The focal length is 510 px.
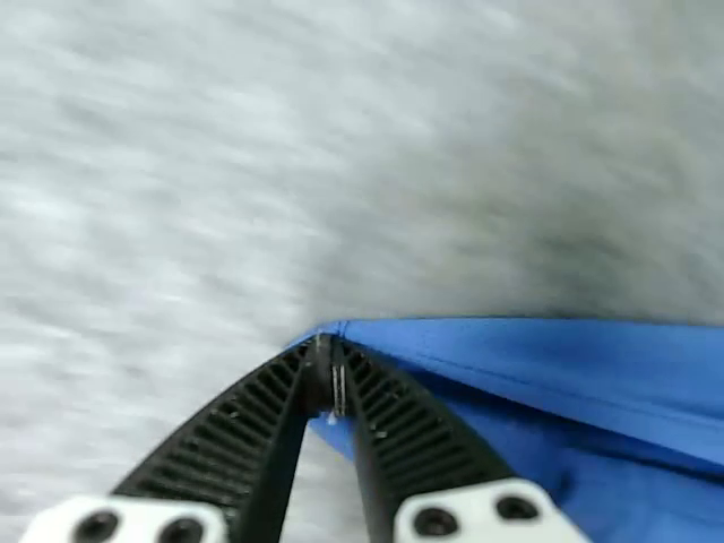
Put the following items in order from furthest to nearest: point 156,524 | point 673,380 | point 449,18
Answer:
point 673,380 > point 449,18 > point 156,524

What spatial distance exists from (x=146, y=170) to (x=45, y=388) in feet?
0.23

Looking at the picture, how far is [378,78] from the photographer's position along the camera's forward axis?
106mm

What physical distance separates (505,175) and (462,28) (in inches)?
1.26

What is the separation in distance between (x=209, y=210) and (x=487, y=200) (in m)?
0.06

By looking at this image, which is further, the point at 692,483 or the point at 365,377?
the point at 692,483

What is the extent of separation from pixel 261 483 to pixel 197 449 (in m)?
0.01

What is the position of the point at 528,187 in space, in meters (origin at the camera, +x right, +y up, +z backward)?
(0.041, 0.018, -0.115)

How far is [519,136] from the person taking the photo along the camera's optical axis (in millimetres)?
111

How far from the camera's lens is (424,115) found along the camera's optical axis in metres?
0.11

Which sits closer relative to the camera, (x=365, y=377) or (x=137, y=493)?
(x=137, y=493)

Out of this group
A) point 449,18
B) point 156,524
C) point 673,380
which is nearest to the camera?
point 156,524

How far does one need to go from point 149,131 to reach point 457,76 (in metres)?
0.07

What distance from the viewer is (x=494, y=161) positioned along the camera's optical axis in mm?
113

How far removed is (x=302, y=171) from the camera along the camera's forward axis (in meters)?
0.11

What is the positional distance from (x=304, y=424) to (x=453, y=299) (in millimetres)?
47

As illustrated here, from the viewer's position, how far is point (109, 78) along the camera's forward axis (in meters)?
0.10

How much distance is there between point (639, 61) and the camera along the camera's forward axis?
0.10 m

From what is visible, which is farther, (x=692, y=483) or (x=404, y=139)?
(x=692, y=483)

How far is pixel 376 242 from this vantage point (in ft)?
0.40

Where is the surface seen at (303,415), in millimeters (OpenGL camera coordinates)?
(-10, -34, -115)

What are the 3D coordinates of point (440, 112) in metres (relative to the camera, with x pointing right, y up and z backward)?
(0.020, 0.032, -0.108)

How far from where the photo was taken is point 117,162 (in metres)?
0.11
